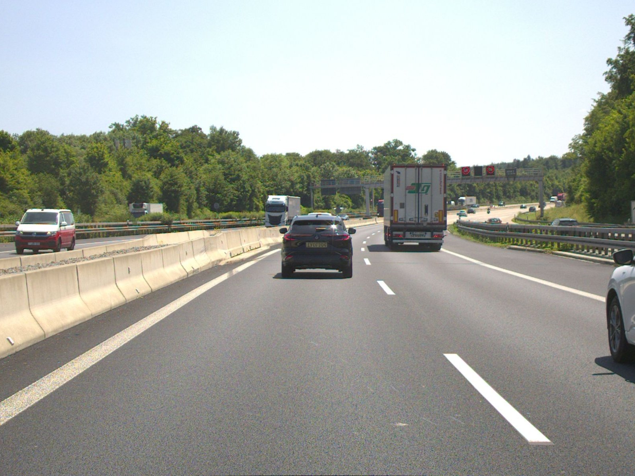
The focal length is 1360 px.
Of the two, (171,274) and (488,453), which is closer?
(488,453)

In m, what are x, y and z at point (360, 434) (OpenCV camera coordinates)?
(0.31, 1.37, 9.55)

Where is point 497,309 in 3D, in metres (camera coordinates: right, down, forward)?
(3.01, 1.19, 22.77)

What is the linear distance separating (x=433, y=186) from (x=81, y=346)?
46.1 metres

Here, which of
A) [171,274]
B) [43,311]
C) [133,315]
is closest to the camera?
[43,311]

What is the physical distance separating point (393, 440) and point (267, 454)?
1.07 m

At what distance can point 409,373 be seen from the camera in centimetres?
1343

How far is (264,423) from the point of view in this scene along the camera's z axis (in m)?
10.2

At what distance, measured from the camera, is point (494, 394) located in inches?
466

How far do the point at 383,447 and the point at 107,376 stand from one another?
4783 millimetres

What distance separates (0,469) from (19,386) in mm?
4094

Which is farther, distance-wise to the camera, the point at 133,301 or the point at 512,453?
the point at 133,301

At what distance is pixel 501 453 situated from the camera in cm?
896

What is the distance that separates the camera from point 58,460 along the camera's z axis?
847cm

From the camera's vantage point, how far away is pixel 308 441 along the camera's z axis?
30.4 feet

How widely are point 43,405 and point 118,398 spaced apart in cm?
72

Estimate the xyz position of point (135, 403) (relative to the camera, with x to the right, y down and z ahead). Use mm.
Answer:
(-1483, 1336, 11054)

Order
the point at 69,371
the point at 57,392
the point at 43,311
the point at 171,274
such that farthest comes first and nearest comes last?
the point at 171,274, the point at 43,311, the point at 69,371, the point at 57,392

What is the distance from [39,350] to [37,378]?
2.57 meters

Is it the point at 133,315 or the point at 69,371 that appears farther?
the point at 133,315

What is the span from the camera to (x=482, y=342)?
1687 cm

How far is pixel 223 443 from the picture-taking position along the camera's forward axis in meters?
9.30

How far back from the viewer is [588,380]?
13.0 m
